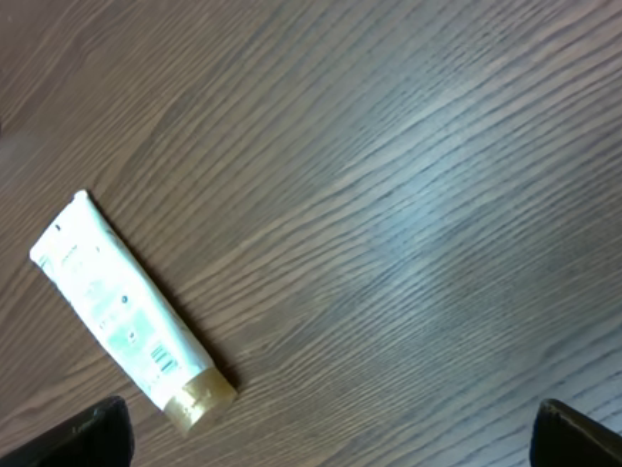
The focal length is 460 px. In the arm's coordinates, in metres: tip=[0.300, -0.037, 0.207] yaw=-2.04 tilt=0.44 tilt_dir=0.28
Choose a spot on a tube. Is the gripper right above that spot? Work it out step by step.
Tube: at (81, 255)
Going straight down, the gripper lands at: (431, 272)
Gap right in the image ≈ -0.272 m
Gap up in the image ≈ 0.001 m
Image right, in the arm's axes = (cos(yaw), sin(yaw)) = (cos(-2.04), sin(-2.04)) = (-0.452, -0.892)
Image up, in the arm's axes = (-sin(yaw), cos(yaw)) = (0.892, -0.452)
Move = gap right × image right + gap up × image up = -0.272 × (-0.452, -0.892) + 0.001 × (0.892, -0.452) = (0.124, 0.242) m
Target = tip + move = (0.300, -0.037) + (0.124, 0.242) = (0.424, 0.205) m
Distance to move = √(0.124² + 0.242²) = 0.272 m
Lined up (within 0.02 m)? 0.272 ≥ 0.02, so no
